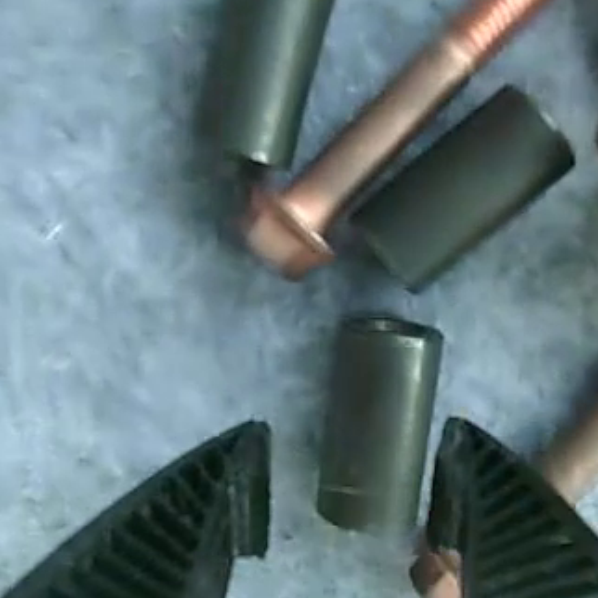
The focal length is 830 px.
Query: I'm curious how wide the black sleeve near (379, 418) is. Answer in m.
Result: 0.018 m
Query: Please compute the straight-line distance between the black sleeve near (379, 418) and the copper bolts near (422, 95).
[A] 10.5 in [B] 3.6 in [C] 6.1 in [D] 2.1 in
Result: [D] 2.1 in
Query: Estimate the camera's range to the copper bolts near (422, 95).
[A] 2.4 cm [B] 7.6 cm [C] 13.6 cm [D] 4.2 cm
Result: [C] 13.6 cm
